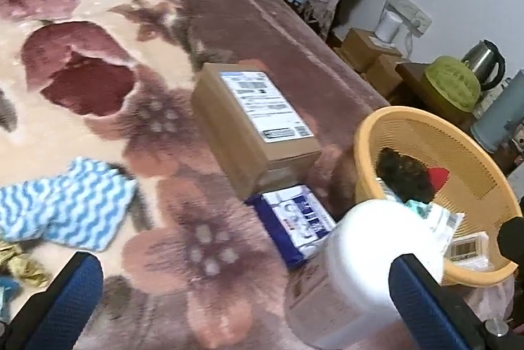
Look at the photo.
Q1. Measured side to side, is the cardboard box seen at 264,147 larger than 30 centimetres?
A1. No.

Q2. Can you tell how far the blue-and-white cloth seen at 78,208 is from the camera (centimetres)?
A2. It's about 29 centimetres away.

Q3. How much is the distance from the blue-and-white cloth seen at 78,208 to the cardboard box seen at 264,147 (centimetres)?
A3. Approximately 20 centimetres.

